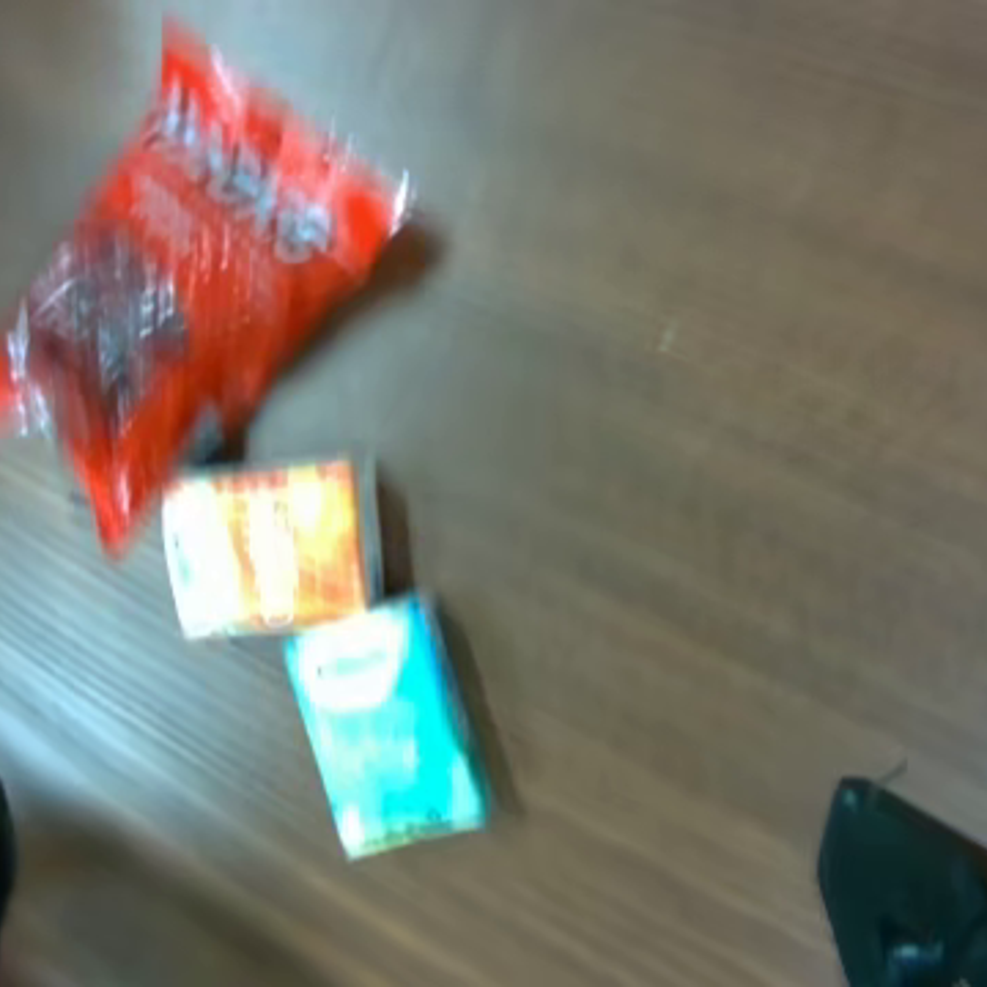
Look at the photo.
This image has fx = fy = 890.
Which one is closer to the fingertips here, the small teal plastic-wrapped tissue packet or the red crinkly snack bag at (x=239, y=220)?
A: the small teal plastic-wrapped tissue packet B: the red crinkly snack bag
A
